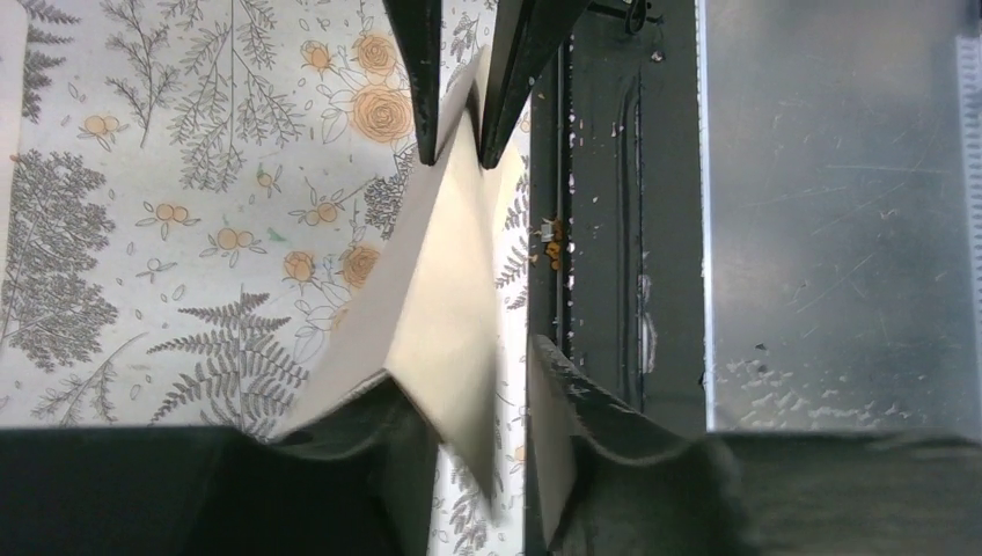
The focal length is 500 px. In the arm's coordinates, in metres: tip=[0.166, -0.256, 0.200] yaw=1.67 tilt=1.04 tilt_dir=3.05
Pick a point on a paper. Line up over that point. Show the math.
Paper: pixel (434, 367)
Where the gripper would land: (404, 349)
Gap right in the picture ≈ -0.020 m, after correcting for the viewing angle (in raw pixels, the point is right of the landing spot)
Gap up in the picture ≈ -0.006 m
Picture right, in the arm's axes = (cos(yaw), sin(yaw)) = (cos(1.67), sin(1.67)) = (-0.099, 0.995)
Picture up, in the arm's axes = (-sin(yaw), cos(yaw)) = (-0.995, -0.099)
Move = gap right × picture right + gap up × picture up = -0.020 × (-0.099, 0.995) + (-0.006) × (-0.995, -0.099) = (0.008, -0.019) m
New position = tip + move = (0.166, -0.256) + (0.008, -0.019) = (0.174, -0.275) m
Distance to move = √(0.008² + (-0.019)²) = 0.021 m
Lined up before the move (within 0.02 m)? 0.021 ≥ 0.02, so no
